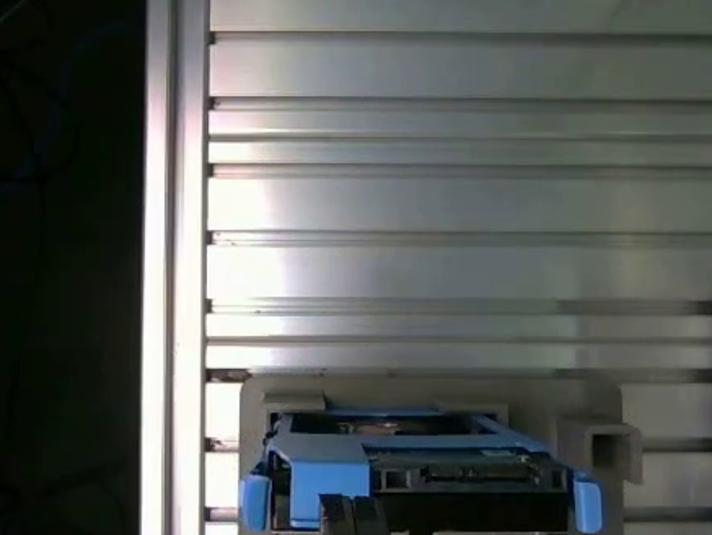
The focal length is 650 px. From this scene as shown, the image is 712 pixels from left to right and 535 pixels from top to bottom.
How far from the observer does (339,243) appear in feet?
1.238

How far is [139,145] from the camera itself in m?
1.204

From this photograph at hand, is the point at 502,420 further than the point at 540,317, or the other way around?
the point at 540,317

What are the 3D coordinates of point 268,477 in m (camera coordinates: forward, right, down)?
(0.210, -0.029, 0.069)

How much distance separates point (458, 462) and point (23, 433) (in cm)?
115.6

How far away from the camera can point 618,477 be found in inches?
14.80

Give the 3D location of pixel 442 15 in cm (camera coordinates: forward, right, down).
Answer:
(39.1, 5.1, -15.0)

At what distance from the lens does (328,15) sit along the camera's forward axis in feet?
1.266

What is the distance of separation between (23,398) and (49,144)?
0.483 meters

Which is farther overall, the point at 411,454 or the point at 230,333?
the point at 230,333

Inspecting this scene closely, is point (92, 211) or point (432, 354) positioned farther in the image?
point (92, 211)

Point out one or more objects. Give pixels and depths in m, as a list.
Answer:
- grey cradle (593,442): 0.362 m
- ribbed aluminium table (440,126): 0.387 m

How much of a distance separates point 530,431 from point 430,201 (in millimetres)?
144

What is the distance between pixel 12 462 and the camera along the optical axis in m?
1.143

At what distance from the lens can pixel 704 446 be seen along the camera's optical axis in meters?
0.385

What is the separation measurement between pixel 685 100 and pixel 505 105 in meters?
0.108

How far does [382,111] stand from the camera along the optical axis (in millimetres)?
385

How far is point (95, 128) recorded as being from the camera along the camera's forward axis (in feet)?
3.932
